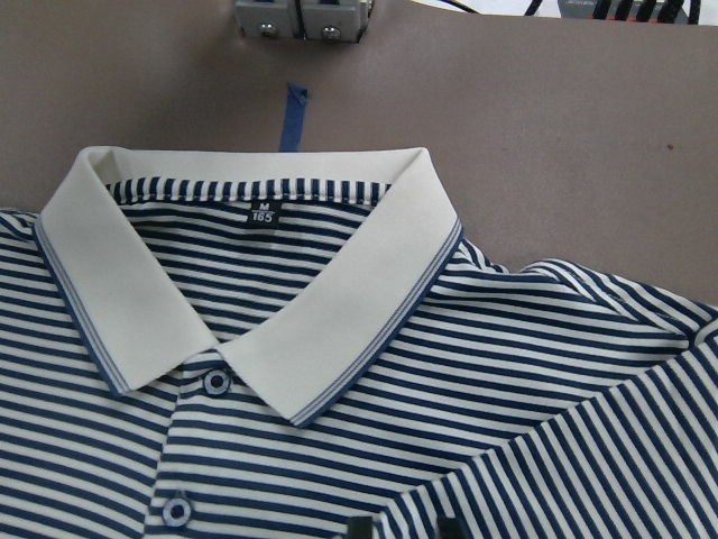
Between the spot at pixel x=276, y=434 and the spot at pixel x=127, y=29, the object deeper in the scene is the spot at pixel x=127, y=29.
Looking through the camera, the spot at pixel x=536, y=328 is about 0.222 m away.
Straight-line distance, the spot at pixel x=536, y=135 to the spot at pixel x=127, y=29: 0.225 m.
